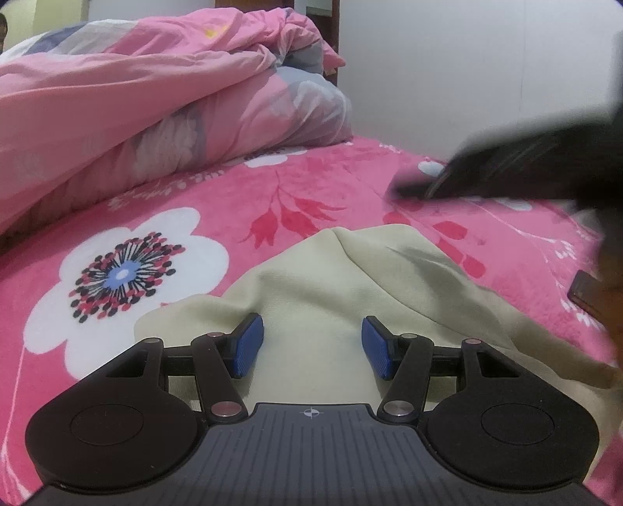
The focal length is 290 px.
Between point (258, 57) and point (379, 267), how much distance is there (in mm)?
532

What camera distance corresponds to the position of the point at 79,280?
25.2 cm

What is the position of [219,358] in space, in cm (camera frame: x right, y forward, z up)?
(-3.0, 8.8, -3.3)

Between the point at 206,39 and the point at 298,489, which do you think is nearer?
the point at 298,489

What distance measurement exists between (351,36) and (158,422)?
204.5 centimetres

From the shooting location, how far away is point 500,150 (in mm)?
106

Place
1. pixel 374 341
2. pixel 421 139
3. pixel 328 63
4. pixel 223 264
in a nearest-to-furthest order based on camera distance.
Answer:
pixel 374 341
pixel 223 264
pixel 328 63
pixel 421 139

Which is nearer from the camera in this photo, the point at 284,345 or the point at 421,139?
the point at 284,345

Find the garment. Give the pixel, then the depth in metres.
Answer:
(351, 273), 0.178 metres

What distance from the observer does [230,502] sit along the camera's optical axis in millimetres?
36

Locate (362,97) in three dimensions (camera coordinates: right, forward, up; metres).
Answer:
(0.314, 1.612, 1.001)

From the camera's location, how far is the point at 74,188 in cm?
34.6

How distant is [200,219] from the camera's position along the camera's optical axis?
35.8cm

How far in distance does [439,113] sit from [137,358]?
1.544m

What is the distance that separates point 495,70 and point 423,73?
16.04 inches

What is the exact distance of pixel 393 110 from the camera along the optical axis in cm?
146.4

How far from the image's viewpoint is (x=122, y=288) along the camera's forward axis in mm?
248

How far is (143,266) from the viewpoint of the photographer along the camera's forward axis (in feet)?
0.905
